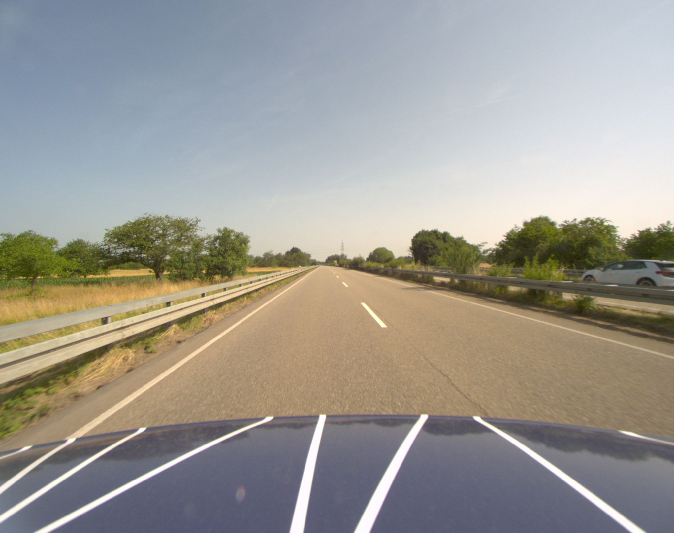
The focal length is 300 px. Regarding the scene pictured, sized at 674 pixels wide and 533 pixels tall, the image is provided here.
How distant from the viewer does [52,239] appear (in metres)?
24.6

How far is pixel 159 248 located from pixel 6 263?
15083mm

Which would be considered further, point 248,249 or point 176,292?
point 248,249

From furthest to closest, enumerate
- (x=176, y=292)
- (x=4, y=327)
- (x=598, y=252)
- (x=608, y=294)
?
(x=598, y=252)
(x=176, y=292)
(x=4, y=327)
(x=608, y=294)

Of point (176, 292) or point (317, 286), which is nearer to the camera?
point (317, 286)

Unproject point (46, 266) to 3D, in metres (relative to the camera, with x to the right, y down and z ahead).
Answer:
(-23.51, 0.01, 23.10)

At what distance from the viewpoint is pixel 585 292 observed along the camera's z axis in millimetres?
8132

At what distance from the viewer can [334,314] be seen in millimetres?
9513

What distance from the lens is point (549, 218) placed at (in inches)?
1868

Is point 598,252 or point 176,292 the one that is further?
point 598,252

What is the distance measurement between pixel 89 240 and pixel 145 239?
1484 inches

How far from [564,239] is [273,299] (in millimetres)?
36375

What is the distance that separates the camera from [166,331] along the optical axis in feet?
22.2

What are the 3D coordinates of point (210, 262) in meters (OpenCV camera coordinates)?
(-14.45, -0.44, 33.36)

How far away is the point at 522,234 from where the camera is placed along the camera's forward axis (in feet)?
141

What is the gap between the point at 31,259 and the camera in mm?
21308

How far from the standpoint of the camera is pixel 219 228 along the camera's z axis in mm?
36441

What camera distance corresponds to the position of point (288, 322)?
8.51m

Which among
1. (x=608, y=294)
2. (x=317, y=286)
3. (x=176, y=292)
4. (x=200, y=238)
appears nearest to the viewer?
(x=608, y=294)

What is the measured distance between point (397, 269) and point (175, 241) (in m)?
25.0

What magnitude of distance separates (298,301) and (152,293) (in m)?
14.1

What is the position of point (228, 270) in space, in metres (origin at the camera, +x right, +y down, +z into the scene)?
(-12.54, 0.45, 33.82)

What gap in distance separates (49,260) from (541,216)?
199ft
